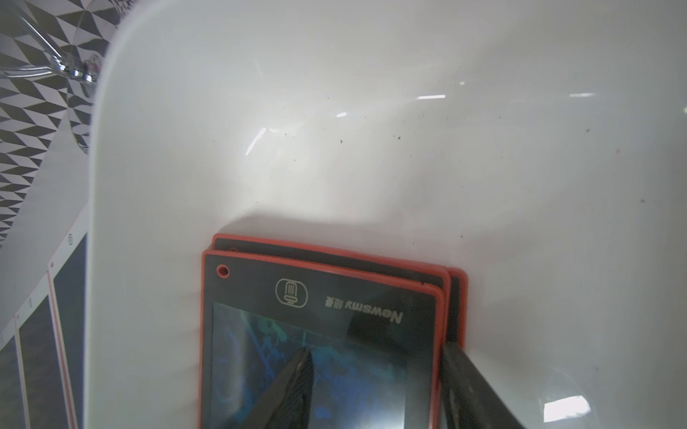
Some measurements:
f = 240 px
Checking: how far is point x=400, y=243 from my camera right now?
0.113 metres or so.
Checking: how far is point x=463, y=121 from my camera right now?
0.100 metres or so.
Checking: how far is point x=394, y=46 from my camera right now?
0.098 metres or so.
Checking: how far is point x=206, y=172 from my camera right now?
0.130 metres or so.
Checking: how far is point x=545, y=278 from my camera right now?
0.091 metres or so.
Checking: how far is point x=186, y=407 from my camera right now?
0.143 metres or so.
